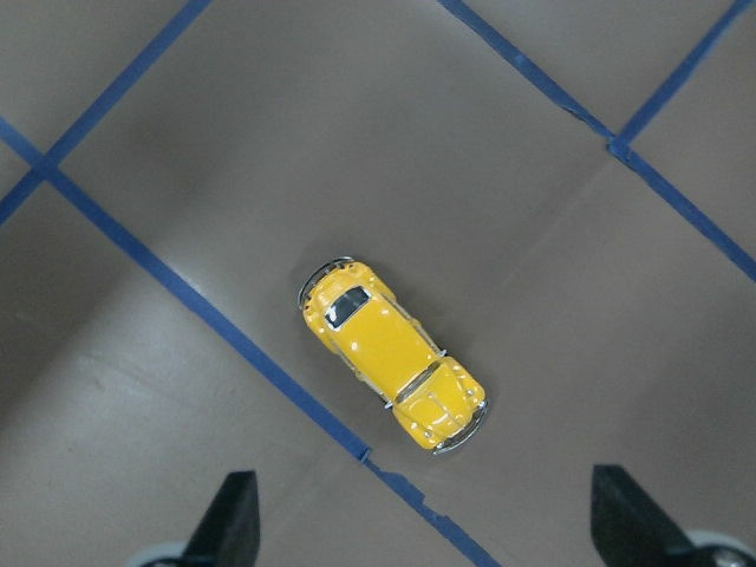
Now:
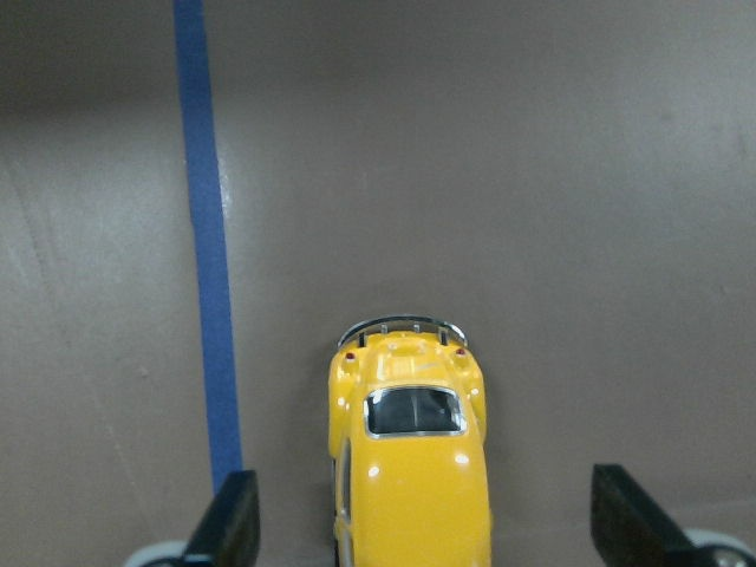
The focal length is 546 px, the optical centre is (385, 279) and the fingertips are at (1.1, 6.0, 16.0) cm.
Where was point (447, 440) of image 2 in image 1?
[371, 305]
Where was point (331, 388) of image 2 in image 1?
[312, 328]
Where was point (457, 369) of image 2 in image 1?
[355, 274]
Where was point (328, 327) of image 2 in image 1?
[291, 304]
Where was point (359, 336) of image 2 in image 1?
[305, 295]
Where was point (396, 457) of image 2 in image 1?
[357, 330]
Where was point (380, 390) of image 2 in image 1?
[330, 308]
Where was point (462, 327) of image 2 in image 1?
[346, 254]
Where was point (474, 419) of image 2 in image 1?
[378, 289]
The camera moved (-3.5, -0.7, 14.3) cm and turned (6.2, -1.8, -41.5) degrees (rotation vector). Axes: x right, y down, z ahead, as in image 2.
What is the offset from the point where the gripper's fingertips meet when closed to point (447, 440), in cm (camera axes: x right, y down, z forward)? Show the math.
Match in image 1: (371, 305)
Lens distortion: small
Corrected for the turn = (371, 305) rotated by (-6.2, 1.8, 41.5) degrees = (352, 350)
Shift in x = 352 - 447 = -95 px
Pixels from centre = 352 - 385 = -33 px
Depth = (focal length × move right - pixels from centre × move ahead) / shift = (546 × (-3.5) - (-33) × 14.3) / (-95) = (-1911 - (-471.9)) / (-95) = -1439.1 / (-95) = 15.1 cm
Right of the camera = (x - centre x) × depth / focal length = (447 - 385) × 15.1 / 546 = 1.7 cm
Down from the camera = (y - centre y) × depth / focal length = (440 - 279) × 15.1 / 546 = 4.5 cm
Offset = (right, down, depth) - fingertips = (1.7, 4.5, 15.1) - (1.1, 6.0, 16.0) = (0.6, -1.5, -0.9) cm
Between the fingers? maybe
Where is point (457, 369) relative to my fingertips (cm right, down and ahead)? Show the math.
Match in image 1: (355, 274)
Lens distortion: small
Corrected for the turn = (355, 274) rotated by (-6.2, 1.8, 41.5) degrees = (361, 315)
Shift in x = 361 - 457 = -96 px
Pixels from centre = 361 - 385 = -24 px
Depth = (focal length × move right - pixels from centre × move ahead) / shift = (546 × (-3.5) - (-24) × 14.3) / (-96) = (-1911 - (-343.2)) / (-96) = -1567.8 / (-96) = 16.3 cm
Right of the camera = (x - centre x) × depth / focal length = (457 - 385) × 16.3 / 546 = 2.1 cm
Down from the camera = (y - centre y) × depth / focal length = (369 - 279) × 16.3 / 546 = 2.7 cm
Offset = (right, down, depth) - fingertips = (2.1, 2.7, 16.3) - (1.1, 6.0, 16.0) = (1.0, -3.3, 0.3) cm
Between the fingers? no
